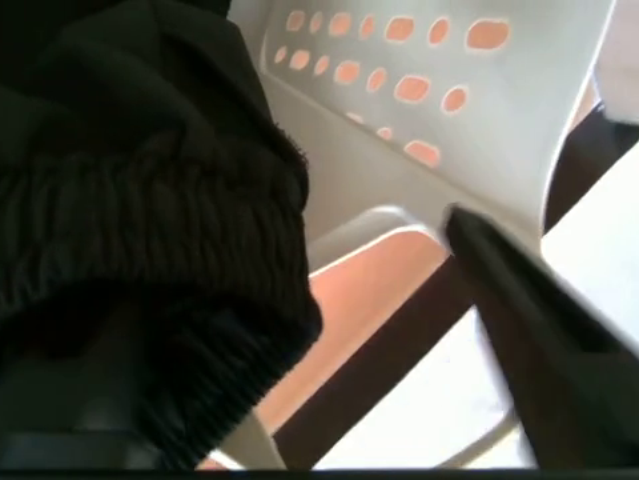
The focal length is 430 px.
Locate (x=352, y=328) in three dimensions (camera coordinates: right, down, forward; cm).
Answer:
(5.1, 13.9, 69.1)

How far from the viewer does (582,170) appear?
660mm

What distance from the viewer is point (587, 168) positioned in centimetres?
65.8

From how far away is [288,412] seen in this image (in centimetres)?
69.4

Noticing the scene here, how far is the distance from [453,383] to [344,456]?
18.9cm

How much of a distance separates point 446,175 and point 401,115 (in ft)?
0.18

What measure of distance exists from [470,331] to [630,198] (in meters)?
0.27

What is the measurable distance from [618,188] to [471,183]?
0.51 meters

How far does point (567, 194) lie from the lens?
65.6 centimetres

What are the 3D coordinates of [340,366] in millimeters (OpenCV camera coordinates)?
(33, 202, 703)

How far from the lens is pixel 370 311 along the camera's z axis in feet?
2.27

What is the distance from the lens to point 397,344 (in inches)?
26.67

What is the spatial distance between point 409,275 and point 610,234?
0.875 ft

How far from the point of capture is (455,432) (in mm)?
576

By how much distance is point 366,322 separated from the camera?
0.70 meters

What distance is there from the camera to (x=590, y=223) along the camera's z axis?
0.62m

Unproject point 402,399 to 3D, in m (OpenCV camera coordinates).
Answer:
(0.119, 0.229, 0.637)
